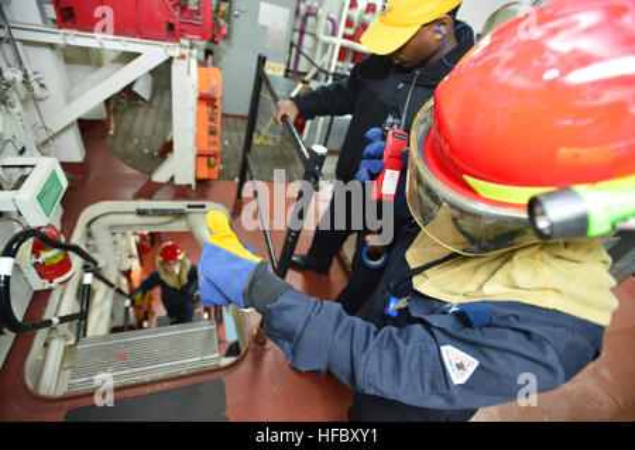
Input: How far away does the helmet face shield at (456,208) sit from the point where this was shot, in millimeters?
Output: Around 566 millimeters.
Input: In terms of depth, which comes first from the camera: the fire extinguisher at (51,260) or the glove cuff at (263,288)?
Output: The glove cuff sits closer.
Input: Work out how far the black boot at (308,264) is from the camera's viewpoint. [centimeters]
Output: I'd estimate 151.9 centimeters.
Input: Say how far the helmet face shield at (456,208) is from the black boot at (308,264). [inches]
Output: The distance is about 39.6 inches.
